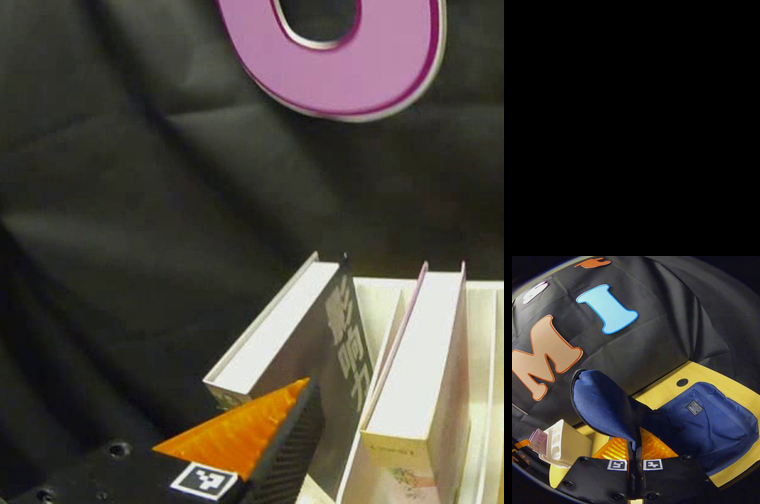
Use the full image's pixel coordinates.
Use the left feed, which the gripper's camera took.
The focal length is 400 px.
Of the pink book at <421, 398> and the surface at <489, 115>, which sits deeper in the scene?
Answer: the surface at <489, 115>
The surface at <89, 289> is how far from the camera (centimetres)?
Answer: 54.2 centimetres
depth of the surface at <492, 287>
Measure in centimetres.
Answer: 27.1 centimetres
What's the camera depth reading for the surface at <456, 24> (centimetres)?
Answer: 23.2 centimetres
